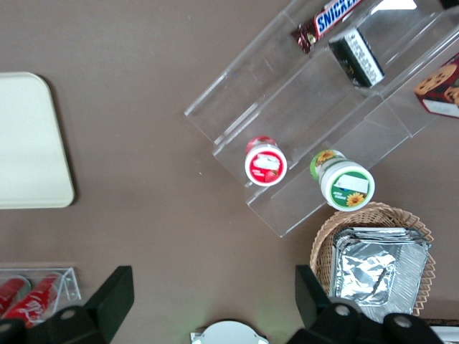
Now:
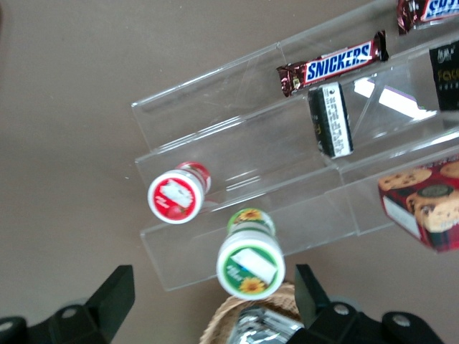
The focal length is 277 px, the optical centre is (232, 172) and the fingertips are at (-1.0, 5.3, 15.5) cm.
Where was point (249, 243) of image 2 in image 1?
[342, 170]
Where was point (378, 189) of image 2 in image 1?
[415, 96]
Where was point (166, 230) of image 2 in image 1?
[266, 192]
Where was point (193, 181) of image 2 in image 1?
[274, 148]
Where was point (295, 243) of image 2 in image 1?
[364, 163]
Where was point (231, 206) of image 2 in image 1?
[302, 158]
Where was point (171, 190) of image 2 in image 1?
[262, 162]
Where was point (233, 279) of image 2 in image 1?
[340, 199]
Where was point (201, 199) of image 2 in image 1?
[285, 159]
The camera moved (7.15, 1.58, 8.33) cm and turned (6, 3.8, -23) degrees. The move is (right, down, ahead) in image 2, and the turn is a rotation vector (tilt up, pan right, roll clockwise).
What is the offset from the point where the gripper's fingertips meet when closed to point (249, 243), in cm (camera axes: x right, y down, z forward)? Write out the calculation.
Match in image 1: (342, 170)
Lens distortion: small
Without the rotation = (342, 170) rotated by (-6, -3.8, 23) degrees = (309, 237)
Shift in x = 309 - 249 = 60 px
Pixels from centre = 309 - 232 = 77 px
Depth = (focal length * move right - pixels from centre * move ahead) / shift = (277 * 7.15 - 77 * 8.33) / 60 = (1980.55 - 641.41) / 60 = 1339.14 / 60 = 22.3 cm
Right of the camera = (x - centre x) * depth / focal length = (249 - 232) * 22.3 / 277 = 1.4 cm
Down from the camera = (y - centre y) * depth / focal length = (243 - 172) * 22.3 / 277 = 5.7 cm
Offset = (right, down, depth) - fingertips = (1.4, 5.7, 22.3) - (-1.0, 5.3, 15.5) = (2.4, 0.4, 6.8) cm
Would closing now pinch that exact spot? no
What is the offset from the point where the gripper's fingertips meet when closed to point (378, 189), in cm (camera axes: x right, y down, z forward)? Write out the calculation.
Match in image 1: (415, 96)
Lens distortion: small, but there's too little parallax to triangulate reliably
Depth ≈ 28.4 cm
Right of the camera = (x - centre x) * depth / focal length = (378 - 232) * 28.4 / 277 = 15.0 cm
Down from the camera = (y - centre y) * depth / focal length = (189 - 172) * 28.4 / 277 = 1.7 cm
Offset = (right, down, depth) - fingertips = (15.0, 1.7, 28.4) - (-1.0, 5.3, 15.5) = (16.0, -3.6, 12.9) cm
Would closing now pinch that exact spot? no
